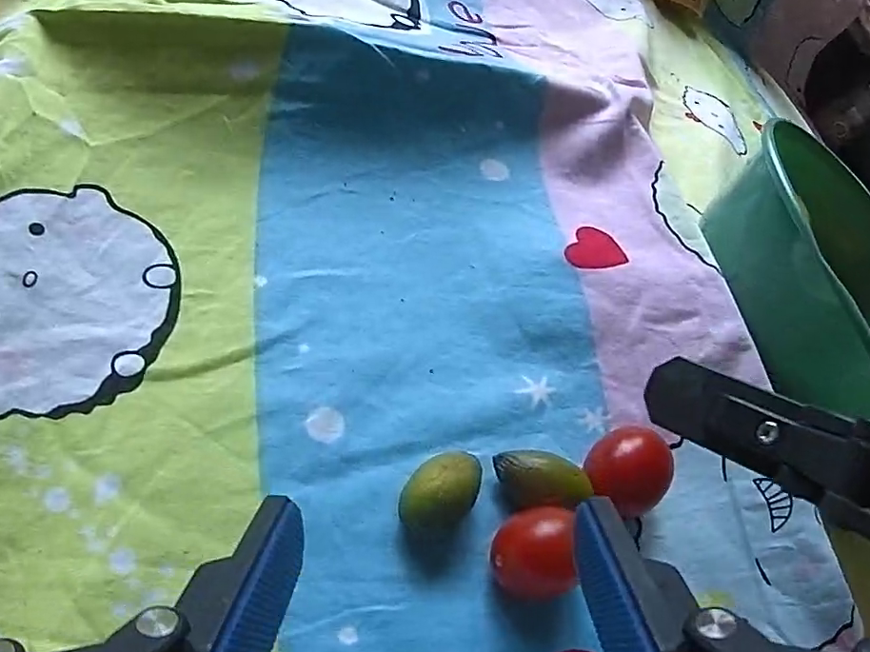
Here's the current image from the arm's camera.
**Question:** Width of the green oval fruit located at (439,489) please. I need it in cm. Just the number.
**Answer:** 1.7

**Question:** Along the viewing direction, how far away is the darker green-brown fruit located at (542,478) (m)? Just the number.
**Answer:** 0.159

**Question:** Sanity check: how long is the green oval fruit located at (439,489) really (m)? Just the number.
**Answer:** 0.027

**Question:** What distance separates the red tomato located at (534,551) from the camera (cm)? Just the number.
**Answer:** 13.9

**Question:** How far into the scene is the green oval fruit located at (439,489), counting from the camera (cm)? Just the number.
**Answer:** 14.4

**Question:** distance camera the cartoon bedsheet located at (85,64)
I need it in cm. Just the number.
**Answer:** 15.2

